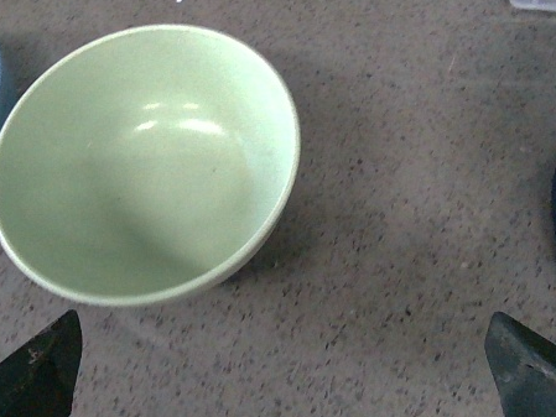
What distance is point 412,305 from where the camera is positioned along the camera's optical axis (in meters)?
0.23

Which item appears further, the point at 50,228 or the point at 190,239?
the point at 190,239

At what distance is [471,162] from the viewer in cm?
25.2

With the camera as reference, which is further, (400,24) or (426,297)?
(400,24)

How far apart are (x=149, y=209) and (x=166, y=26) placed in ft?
0.30

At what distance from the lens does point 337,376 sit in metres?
0.21

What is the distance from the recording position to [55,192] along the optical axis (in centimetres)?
22.8

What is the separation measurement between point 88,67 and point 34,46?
0.11 m

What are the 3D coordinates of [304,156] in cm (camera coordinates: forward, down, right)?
(26.1, -2.7, 1.3)

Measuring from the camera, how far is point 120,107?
0.827 ft

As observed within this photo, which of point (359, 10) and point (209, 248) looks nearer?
point (209, 248)

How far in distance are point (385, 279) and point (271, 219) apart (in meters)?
0.07

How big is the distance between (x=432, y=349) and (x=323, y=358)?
4.6 centimetres

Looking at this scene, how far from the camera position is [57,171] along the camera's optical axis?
0.763 feet

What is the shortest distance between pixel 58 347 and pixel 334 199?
0.595ft

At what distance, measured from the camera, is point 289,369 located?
0.22m

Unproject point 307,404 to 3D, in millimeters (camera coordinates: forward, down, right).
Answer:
(210, 83, 12)

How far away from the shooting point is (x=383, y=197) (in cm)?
24.8

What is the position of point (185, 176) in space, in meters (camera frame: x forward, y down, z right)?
(0.258, -0.017, -0.049)

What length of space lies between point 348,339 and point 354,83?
14.0cm

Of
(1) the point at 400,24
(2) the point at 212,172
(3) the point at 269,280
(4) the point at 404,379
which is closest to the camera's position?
(4) the point at 404,379

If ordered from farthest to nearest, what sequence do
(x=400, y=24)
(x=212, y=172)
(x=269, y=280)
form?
(x=400, y=24) → (x=212, y=172) → (x=269, y=280)

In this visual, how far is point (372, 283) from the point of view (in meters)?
0.23
